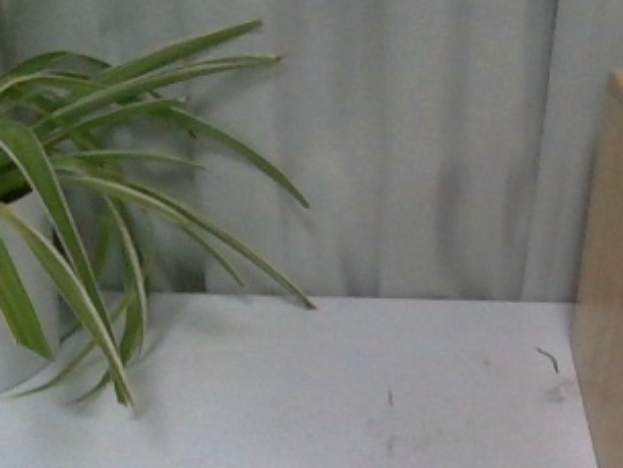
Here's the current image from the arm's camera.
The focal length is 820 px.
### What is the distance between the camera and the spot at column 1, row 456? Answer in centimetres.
Maybe 50.7 centimetres.

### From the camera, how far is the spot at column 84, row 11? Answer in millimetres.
The spot at column 84, row 11 sits about 600 millimetres away.

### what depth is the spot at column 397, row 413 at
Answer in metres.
Depth: 0.530 metres.

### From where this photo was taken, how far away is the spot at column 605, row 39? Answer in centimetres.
Looks like 52.9 centimetres.

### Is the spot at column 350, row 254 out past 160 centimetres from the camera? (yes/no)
No

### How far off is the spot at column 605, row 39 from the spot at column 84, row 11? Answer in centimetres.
Close to 34.9 centimetres.

